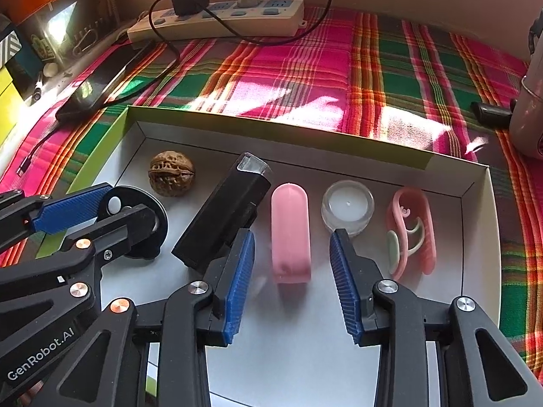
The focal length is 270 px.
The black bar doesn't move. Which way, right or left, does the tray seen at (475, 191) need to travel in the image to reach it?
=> Left.
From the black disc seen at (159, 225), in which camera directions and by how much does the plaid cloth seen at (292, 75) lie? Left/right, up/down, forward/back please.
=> 75 millimetres to the right, 118 millimetres up, 98 millimetres forward.
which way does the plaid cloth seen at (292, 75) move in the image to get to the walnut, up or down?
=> Down.
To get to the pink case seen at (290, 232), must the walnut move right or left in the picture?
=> Right.
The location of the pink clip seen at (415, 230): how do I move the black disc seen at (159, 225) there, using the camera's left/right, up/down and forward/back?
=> 137 millimetres to the right, 0 millimetres down, 11 millimetres back.
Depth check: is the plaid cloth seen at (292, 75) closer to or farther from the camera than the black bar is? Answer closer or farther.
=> Farther.
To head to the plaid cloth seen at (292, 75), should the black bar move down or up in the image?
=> Up.
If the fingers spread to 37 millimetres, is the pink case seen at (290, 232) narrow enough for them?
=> Yes.
